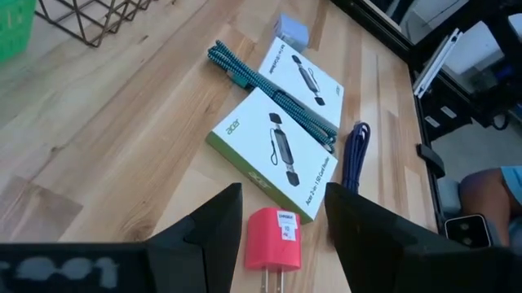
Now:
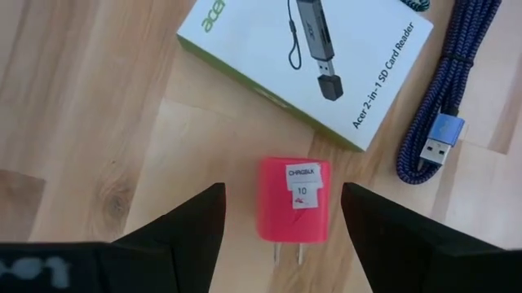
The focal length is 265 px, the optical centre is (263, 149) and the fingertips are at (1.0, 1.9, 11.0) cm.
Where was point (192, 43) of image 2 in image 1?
[220, 138]
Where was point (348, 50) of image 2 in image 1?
[300, 161]
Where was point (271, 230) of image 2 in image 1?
[269, 255]
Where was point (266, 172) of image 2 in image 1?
[263, 216]
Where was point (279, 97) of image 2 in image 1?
[265, 178]
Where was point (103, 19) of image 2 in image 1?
[161, 114]
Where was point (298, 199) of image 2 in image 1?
[284, 233]
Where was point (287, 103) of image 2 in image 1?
[269, 183]
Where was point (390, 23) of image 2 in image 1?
[318, 154]
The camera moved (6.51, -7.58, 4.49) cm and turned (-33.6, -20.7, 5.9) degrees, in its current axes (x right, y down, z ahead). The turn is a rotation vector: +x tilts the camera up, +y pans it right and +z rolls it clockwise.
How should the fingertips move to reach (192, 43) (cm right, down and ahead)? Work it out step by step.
In image 1: (220, 138)
Lens distortion: small
With the camera's turn undone = (220, 138) rotated by (33.6, 20.7, -5.9) degrees = (310, -45)
Parallax in x = 310 − 192 = 118 px
Pixels from centre = 310 − 263 = 47 px
Depth = (focal length × move right − pixels from centre × move ahead) ÷ parallax = (265 × 6.51 − 47 × 4.49) ÷ 118 = (1725.15 − 211.03) ÷ 118 = 1514.12 ÷ 118 = 12.8 cm
Right of the camera = (x − centre x) × depth ÷ focal length = (192 − 263) × 12.8 ÷ 265 = -3.4 cm
Down from the camera = (y − centre y) × depth ÷ focal length = (43 − 149) × 12.8 ÷ 265 = -5.1 cm
From the fingertips = (right, down, depth) − fingertips = (-3.4, -5.1, 12.8) − (1.0, 1.9, 11.0) = (-4.4, -7.0, 1.8) cm
Between the fingers? no
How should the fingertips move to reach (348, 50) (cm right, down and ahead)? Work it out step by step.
In image 1: (300, 161)
Lens distortion: small
With the camera's turn undone = (300, 161) rotated by (33.6, 20.7, -5.9) degrees = (420, -36)
Parallax in y = -36 − 50 = -86 px
Pixels from centre = -36 − 149 = -185 px
Depth = (focal length × move down − pixels from centre × move ahead) ÷ parallax = (265 × (-7.58) − (-185) × 4.49) ÷ (-86) = (-2008.7 − (-830.65)) ÷ (-86) = -1178.05 ÷ (-86) = 13.7 cm
Right of the camera = (x − centre x) × depth ÷ focal length = (348 − 263) × 13.7 ÷ 265 = 4.4 cm
Down from the camera = (y − centre y) × depth ÷ focal length = (50 − 149) × 13.7 ÷ 265 = -5.1 cm
From the fingertips = (right, down, depth) − fingertips = (4.4, -5.1, 13.7) − (1.0, 1.9, 11.0) = (3.4, -7.0, 2.7) cm
Between the fingers? no
